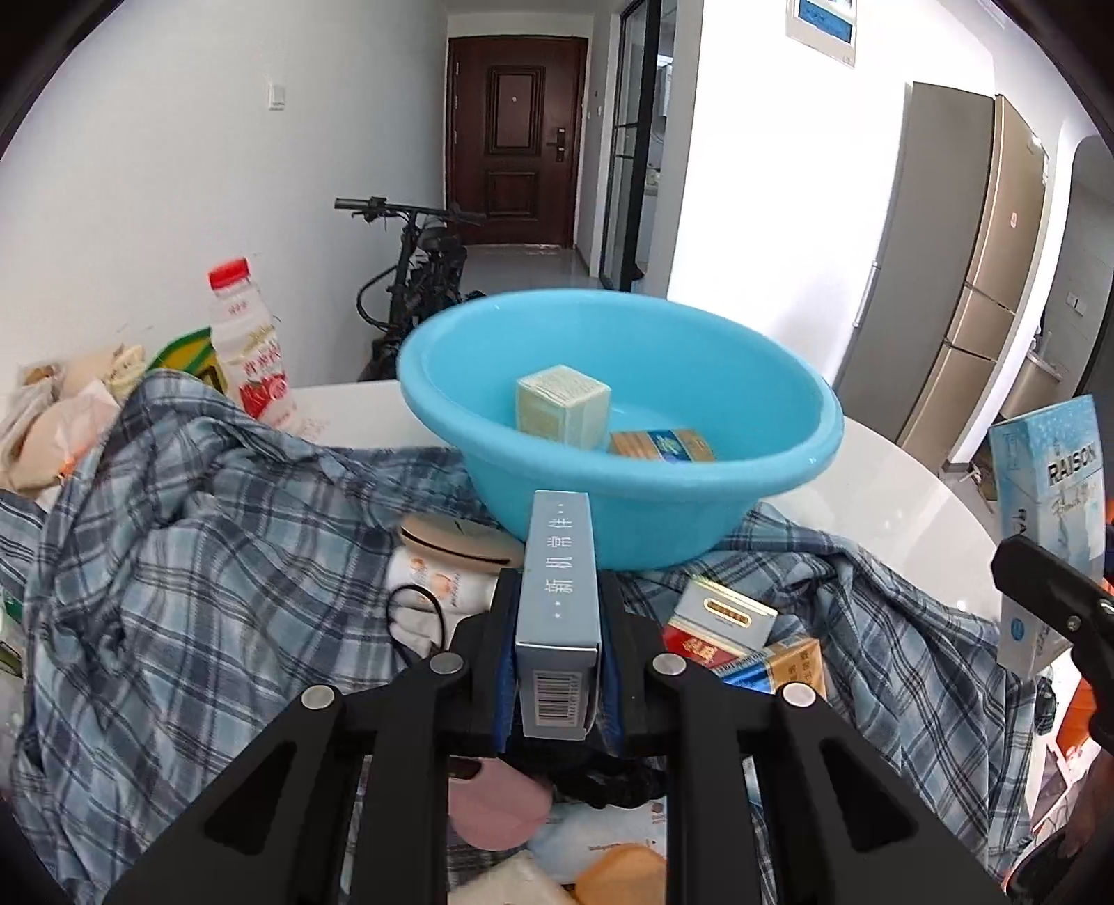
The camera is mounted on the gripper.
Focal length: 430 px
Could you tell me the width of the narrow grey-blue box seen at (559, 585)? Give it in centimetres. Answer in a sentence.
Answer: The true width of the narrow grey-blue box seen at (559, 585) is 1.8 cm.
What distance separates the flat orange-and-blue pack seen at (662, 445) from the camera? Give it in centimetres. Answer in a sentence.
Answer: The distance from the camera to the flat orange-and-blue pack seen at (662, 445) is 35.5 cm.
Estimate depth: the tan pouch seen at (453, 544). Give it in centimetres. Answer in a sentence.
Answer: Measured from the camera, the tan pouch seen at (453, 544) is 22.6 cm away.
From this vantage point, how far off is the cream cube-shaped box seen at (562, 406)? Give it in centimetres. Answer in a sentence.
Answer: The estimated depth of the cream cube-shaped box seen at (562, 406) from the camera is 32.8 cm.
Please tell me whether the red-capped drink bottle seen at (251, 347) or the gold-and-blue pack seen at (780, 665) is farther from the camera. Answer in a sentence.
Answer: Looking at the red-capped drink bottle seen at (251, 347) and the gold-and-blue pack seen at (780, 665), the one further back is the red-capped drink bottle.
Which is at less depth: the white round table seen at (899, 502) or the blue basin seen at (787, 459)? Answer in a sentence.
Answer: Measured from the camera, the closer of the white round table seen at (899, 502) and the blue basin seen at (787, 459) is the blue basin.
